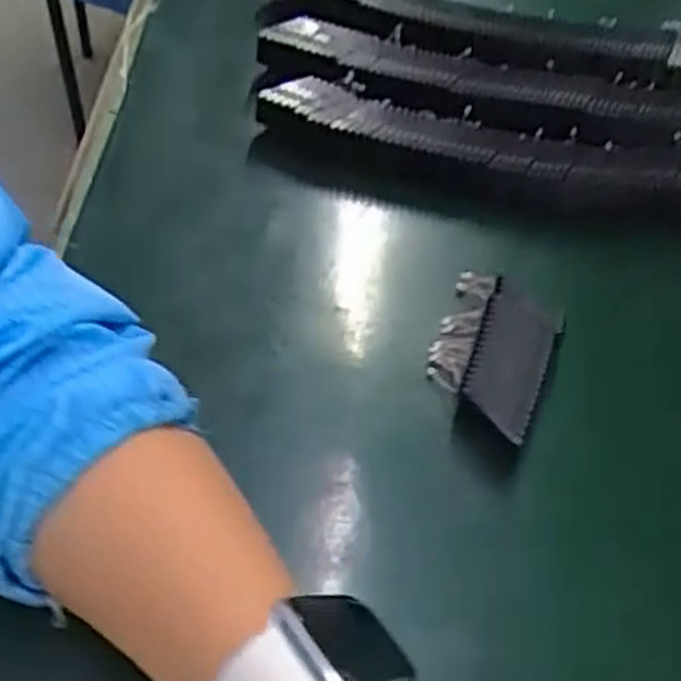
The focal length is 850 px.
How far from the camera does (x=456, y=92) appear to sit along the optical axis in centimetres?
49.0

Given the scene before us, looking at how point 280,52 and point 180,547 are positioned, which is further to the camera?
point 280,52

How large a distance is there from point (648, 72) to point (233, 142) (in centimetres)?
24.9

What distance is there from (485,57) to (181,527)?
34.7cm

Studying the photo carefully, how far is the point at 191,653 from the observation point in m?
0.268

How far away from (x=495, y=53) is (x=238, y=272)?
0.199 metres

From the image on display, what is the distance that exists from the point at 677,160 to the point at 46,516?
376mm

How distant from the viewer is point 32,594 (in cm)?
30.1

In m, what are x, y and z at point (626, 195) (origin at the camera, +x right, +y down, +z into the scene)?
(0.150, -0.076, 0.452)

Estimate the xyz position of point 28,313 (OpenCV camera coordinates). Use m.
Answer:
(-0.101, -0.008, 0.284)

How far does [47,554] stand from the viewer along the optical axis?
0.276m

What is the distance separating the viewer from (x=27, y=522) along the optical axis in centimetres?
27.4

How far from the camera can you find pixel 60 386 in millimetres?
276

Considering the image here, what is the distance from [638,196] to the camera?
0.452 metres

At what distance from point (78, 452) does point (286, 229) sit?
0.691 ft

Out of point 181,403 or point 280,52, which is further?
point 280,52

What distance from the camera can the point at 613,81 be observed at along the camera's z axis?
0.497m

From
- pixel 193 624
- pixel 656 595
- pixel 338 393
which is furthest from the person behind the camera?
pixel 338 393

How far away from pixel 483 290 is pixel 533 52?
0.502ft

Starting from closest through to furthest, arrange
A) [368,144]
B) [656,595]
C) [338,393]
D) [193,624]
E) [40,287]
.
[193,624]
[40,287]
[656,595]
[338,393]
[368,144]

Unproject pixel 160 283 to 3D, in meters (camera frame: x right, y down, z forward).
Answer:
(-0.091, -0.028, 0.446)

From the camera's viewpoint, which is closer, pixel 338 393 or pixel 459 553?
pixel 459 553

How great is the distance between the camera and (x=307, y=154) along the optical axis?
1.535 ft
